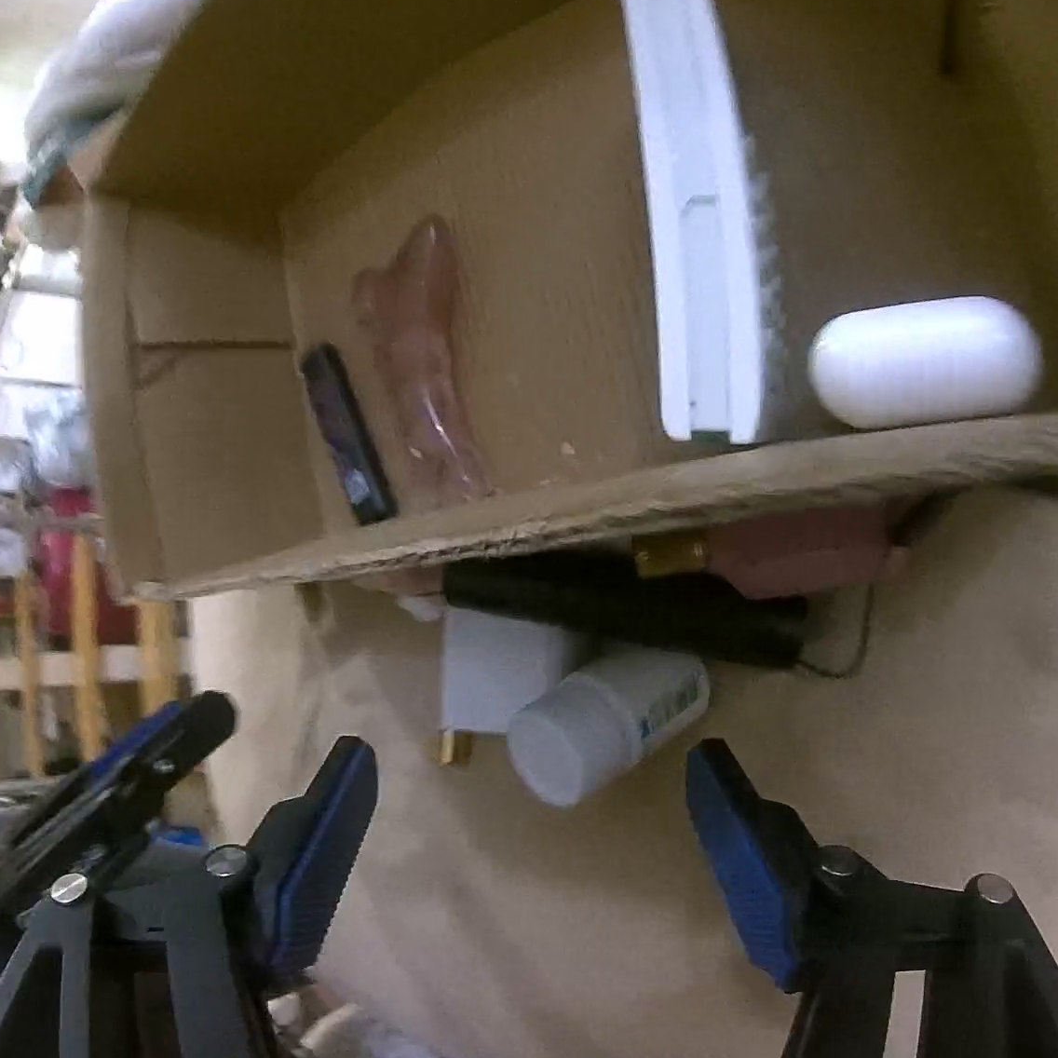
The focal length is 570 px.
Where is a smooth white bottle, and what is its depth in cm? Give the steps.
Position in the image: (603, 726)
Opposite edges: (575, 670), (640, 760)
Apparent size = √((640 − 575)² + (760 − 670)²) = 111 px
Physical size ≈ 2.5 cm
Depth = focal length × physical size / apparent size = 570 × 2.5 / 111 = 12.8 cm
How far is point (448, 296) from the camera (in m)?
0.176
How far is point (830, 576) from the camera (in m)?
0.111
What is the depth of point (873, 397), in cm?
7.9
